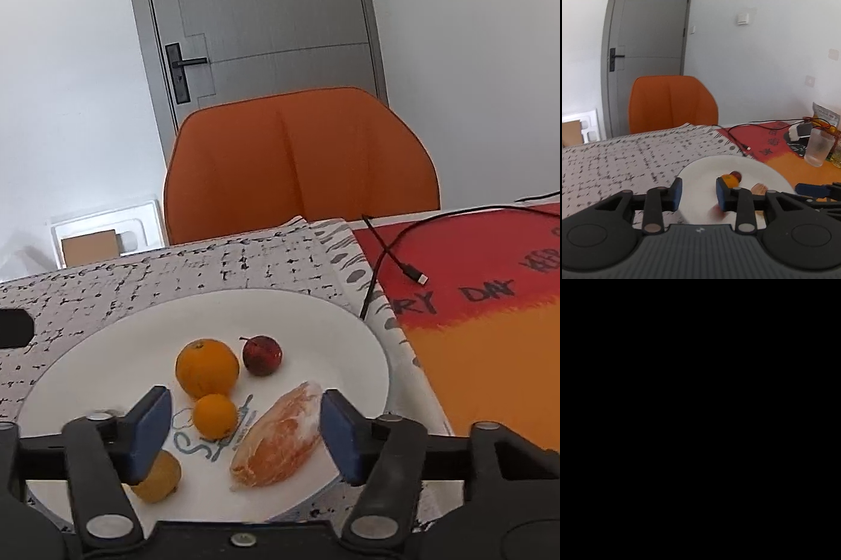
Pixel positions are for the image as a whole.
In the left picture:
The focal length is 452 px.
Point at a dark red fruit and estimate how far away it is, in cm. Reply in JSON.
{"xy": [262, 354], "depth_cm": 27.5}
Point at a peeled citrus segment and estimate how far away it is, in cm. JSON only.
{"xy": [277, 443], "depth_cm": 20.3}
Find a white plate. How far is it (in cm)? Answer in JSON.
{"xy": [358, 368], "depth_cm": 23.3}
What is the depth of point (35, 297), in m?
0.492
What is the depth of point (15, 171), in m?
1.685
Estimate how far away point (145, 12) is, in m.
1.429
